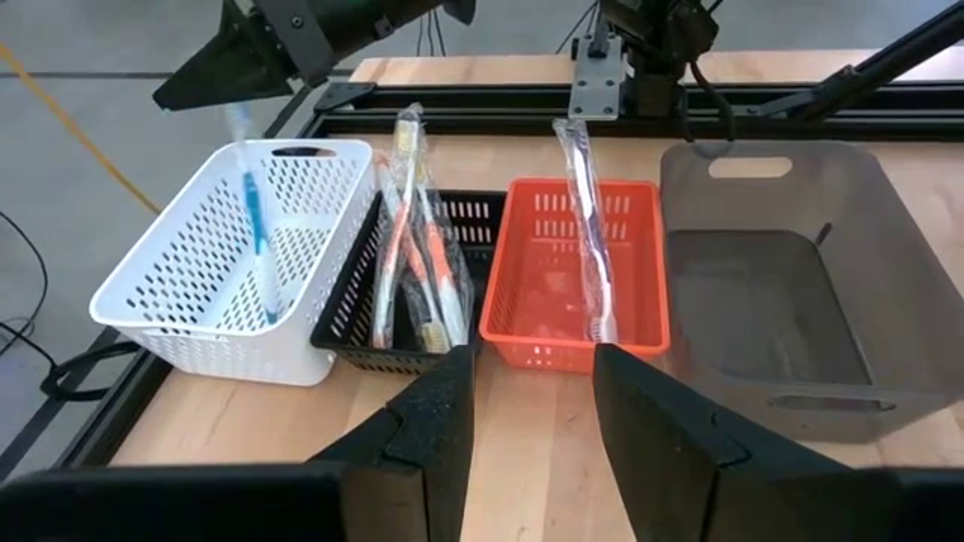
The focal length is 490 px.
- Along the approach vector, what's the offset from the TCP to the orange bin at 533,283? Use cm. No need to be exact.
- About 27 cm along the axis.
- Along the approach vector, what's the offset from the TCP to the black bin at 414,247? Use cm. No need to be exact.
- About 26 cm along the axis.
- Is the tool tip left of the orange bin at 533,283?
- Yes.
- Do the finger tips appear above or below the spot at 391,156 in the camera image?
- The finger tips appear below the spot at 391,156 in the camera image.
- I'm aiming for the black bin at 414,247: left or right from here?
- That's left.
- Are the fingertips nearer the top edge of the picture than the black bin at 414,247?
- No.
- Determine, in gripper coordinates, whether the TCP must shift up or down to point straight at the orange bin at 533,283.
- It's down in the gripper's frame.
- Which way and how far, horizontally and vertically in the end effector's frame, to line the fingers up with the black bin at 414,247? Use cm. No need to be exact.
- Shift 7 cm left and 5 cm down.
